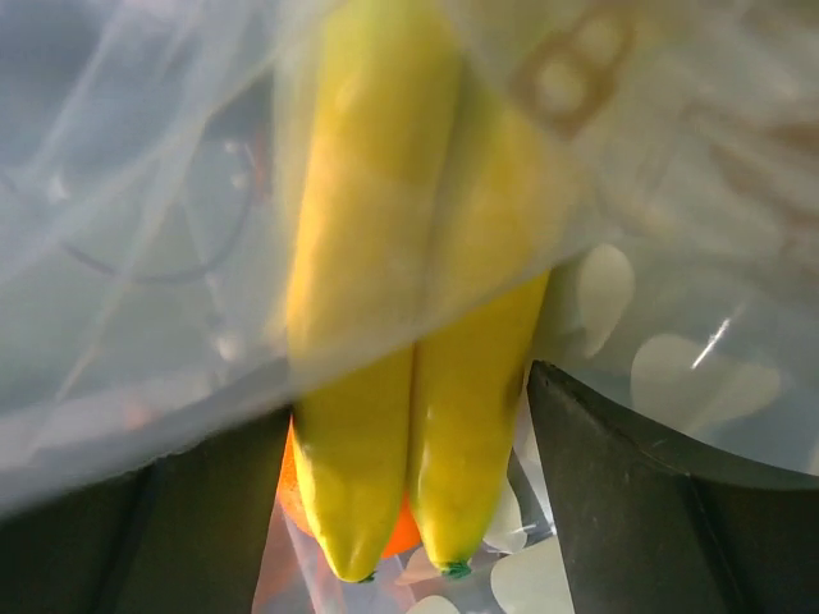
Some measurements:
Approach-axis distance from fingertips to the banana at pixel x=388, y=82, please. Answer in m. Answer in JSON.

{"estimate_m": 0.026}

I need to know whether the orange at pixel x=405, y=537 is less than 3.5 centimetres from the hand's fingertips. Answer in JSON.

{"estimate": false}

